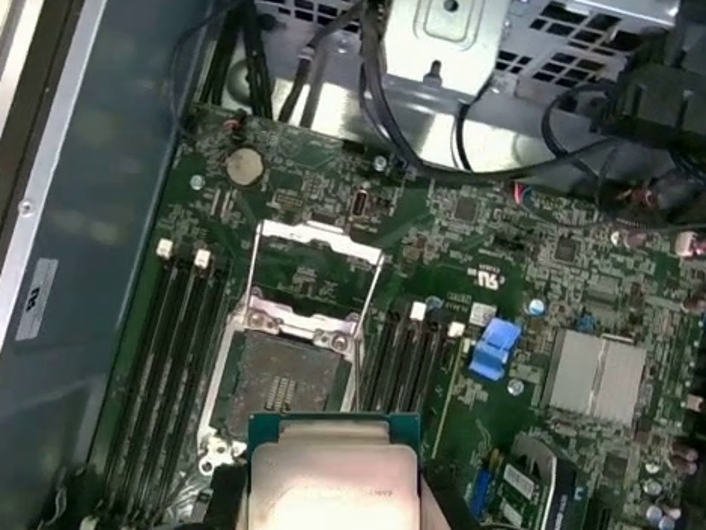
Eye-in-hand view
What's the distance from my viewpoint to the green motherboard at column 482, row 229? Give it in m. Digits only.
0.333
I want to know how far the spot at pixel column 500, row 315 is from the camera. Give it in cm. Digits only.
32.9
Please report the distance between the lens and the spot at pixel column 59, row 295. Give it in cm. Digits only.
22.4
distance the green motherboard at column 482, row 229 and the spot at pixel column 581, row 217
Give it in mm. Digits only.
55
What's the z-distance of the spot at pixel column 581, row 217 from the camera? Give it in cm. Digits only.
33.8
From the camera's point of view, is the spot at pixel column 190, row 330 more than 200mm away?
Yep
